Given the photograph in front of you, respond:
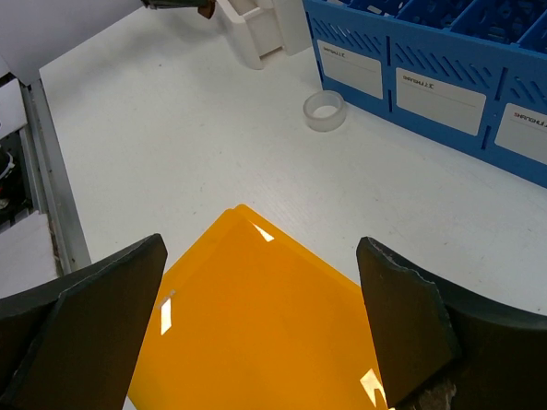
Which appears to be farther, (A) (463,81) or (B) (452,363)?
(A) (463,81)

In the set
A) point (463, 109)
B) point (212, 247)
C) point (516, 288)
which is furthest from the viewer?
point (212, 247)

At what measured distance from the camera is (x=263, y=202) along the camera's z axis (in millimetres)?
401

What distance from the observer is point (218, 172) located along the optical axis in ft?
1.458

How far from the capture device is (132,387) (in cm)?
32.3

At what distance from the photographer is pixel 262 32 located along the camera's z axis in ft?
1.616

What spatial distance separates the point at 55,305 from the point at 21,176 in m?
0.596

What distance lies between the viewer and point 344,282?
325mm

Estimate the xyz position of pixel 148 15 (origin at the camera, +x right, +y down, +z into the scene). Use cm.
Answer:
(-26.0, -39.4, 74.3)

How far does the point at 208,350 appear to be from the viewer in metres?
0.325

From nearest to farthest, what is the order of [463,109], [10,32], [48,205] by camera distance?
1. [463,109]
2. [48,205]
3. [10,32]

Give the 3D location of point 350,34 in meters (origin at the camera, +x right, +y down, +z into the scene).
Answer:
(0.077, -0.169, 0.355)

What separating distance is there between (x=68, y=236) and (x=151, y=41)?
0.406 meters

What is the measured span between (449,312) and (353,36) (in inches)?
13.32

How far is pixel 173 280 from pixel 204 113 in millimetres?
250

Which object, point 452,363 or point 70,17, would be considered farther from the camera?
point 70,17

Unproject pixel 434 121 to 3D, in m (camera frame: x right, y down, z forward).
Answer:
(0.161, -0.084, 0.358)

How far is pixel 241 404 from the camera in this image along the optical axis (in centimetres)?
29.3

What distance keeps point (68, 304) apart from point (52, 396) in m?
0.019

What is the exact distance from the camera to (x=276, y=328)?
31.9 centimetres

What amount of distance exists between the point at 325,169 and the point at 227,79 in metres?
0.241

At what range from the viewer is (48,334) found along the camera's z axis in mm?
74

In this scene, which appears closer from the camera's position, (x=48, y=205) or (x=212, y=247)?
(x=212, y=247)
